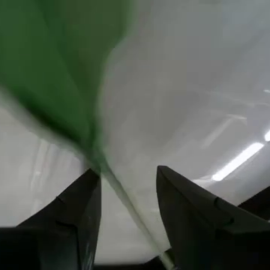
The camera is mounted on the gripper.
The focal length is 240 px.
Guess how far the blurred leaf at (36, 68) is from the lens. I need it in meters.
0.079m.

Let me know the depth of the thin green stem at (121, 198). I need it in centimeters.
16.0cm.

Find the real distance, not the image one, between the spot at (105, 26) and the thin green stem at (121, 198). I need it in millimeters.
114mm.

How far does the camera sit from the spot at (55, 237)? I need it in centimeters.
4.2cm.

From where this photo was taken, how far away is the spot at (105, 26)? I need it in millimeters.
74mm.

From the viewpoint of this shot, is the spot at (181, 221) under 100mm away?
Yes.

